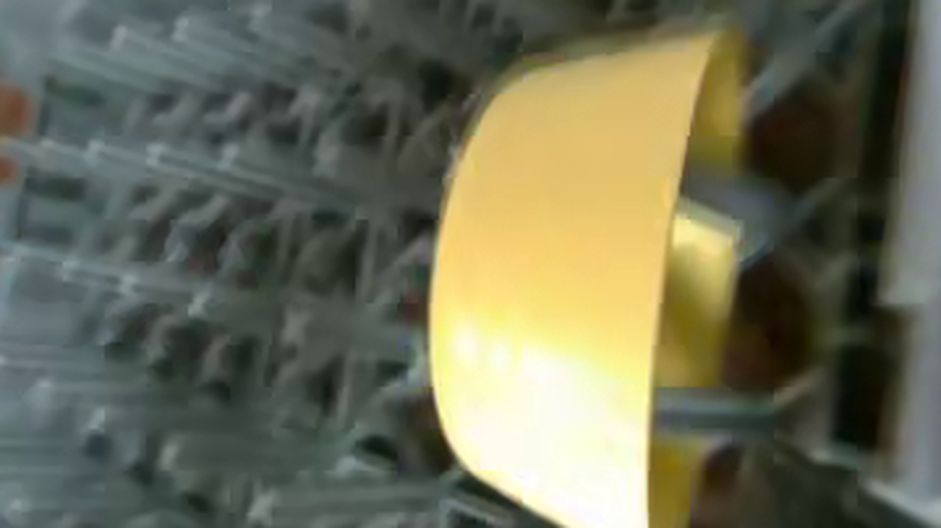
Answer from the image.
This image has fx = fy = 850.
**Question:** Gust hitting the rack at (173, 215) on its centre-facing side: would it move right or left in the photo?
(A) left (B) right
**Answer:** A

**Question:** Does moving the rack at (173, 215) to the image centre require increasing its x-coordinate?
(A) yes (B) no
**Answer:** A

